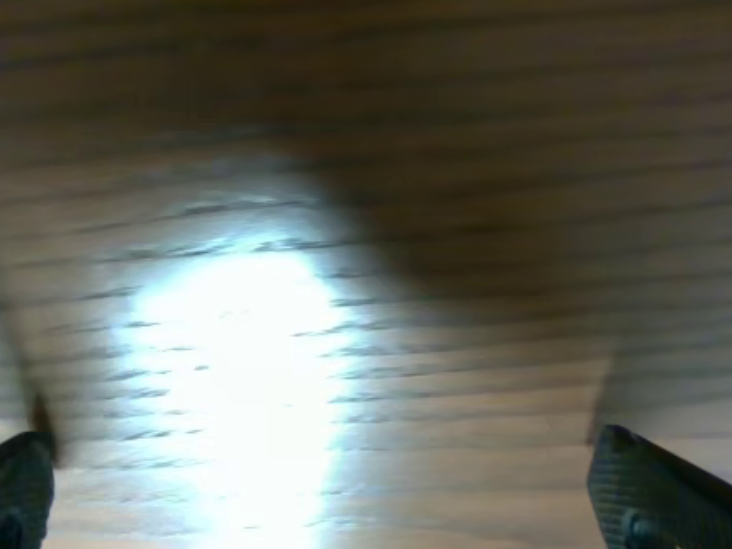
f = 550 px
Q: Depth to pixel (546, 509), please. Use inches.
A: 4.4
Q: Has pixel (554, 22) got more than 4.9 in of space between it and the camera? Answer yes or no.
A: no
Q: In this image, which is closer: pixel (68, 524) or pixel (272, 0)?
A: pixel (272, 0)
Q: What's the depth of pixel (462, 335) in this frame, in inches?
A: 3.5
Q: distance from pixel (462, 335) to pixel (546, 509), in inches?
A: 1.9
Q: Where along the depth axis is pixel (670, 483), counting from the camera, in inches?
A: 3.1
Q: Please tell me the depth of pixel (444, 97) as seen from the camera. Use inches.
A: 2.7
